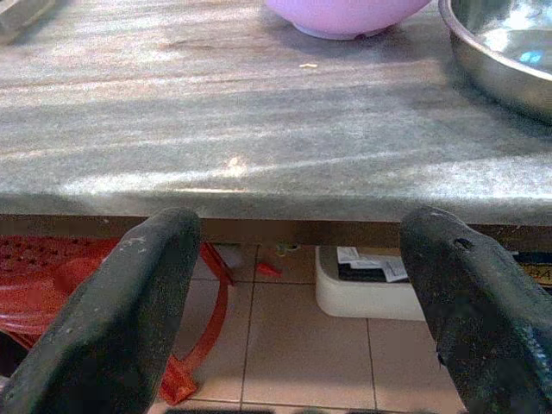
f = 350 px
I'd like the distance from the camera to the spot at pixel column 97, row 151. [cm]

16.2 centimeters

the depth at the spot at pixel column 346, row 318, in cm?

85.6 centimeters

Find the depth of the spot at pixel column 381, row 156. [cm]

15.2 centimeters

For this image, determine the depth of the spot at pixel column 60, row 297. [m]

0.429 meters

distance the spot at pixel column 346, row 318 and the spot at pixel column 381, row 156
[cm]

77.3 centimeters

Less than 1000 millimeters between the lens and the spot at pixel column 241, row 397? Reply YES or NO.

YES

